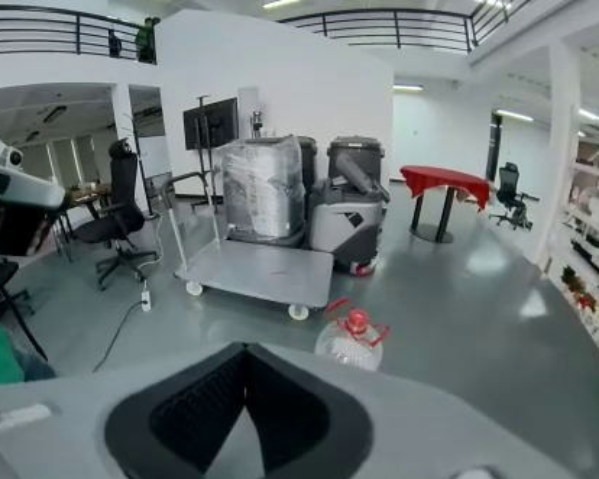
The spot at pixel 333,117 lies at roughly 2.8 m from the camera.
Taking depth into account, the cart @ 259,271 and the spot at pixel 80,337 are 1.4 m apart.
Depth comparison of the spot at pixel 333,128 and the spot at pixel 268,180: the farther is the spot at pixel 333,128.
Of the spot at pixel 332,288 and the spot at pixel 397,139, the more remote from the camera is the spot at pixel 397,139.
